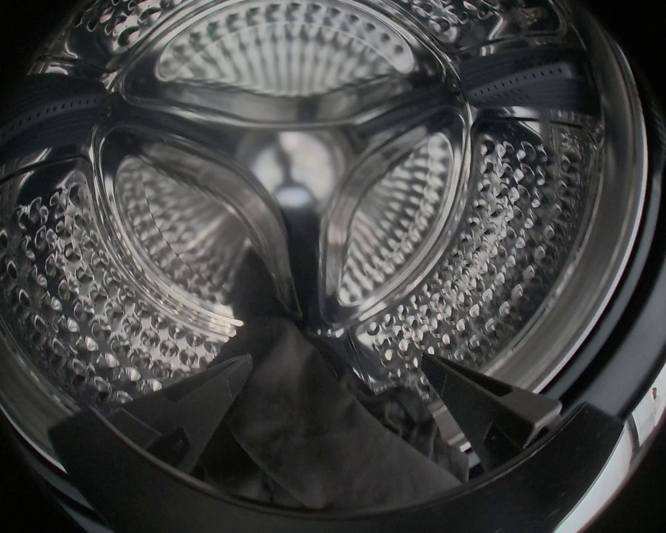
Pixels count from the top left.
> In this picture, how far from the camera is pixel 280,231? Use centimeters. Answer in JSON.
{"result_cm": 18.1}
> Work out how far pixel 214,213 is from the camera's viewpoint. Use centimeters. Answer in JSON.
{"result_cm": 15.9}
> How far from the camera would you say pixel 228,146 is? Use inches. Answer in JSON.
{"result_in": 5.0}
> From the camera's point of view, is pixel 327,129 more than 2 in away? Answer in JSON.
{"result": true}
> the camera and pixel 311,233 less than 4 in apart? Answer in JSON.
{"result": false}
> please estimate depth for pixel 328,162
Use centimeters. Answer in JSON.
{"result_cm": 15.5}
